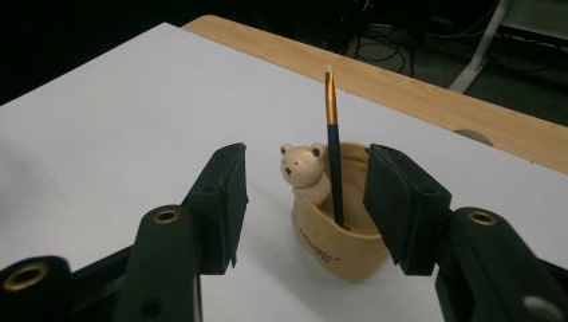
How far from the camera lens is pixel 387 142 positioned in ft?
1.022

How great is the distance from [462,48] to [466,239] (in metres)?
1.965

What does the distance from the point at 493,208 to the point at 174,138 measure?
13.07 inches

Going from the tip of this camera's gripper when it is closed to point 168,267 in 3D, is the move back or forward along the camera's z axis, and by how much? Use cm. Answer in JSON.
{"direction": "back", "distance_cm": 5.8}

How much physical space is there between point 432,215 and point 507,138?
13.28 inches

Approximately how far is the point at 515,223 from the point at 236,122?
0.957 ft

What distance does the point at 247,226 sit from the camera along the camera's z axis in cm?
26.3

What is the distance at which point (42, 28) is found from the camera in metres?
0.638

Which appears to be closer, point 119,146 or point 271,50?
point 119,146

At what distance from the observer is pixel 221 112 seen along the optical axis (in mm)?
368

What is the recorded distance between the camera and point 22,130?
37.8 cm

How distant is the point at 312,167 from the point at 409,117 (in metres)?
0.211

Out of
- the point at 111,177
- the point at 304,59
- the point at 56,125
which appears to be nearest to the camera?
the point at 111,177

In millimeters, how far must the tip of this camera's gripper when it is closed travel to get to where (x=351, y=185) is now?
138

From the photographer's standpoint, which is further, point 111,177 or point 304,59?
point 304,59

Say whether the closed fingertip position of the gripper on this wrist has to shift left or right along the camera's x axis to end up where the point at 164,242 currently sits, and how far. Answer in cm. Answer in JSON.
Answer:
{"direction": "left", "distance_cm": 3.4}

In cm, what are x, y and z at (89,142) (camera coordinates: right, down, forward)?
(-23.7, -2.2, 35.3)

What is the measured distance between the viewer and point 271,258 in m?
0.241

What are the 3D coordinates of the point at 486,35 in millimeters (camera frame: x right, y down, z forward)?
(952, -585, 1351)

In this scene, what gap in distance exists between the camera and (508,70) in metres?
1.502

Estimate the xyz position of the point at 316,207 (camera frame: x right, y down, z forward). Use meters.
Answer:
(0.021, 0.029, 0.185)

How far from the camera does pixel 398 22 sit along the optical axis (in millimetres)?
1741

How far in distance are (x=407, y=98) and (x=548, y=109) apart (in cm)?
138.9

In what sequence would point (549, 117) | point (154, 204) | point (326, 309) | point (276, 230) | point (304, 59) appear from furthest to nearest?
point (549, 117) → point (304, 59) → point (154, 204) → point (276, 230) → point (326, 309)

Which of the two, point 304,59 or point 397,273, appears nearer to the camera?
point 397,273

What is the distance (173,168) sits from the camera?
31.5 cm

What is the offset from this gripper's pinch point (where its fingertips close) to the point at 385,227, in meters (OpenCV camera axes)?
(0.023, 0.014, -0.023)
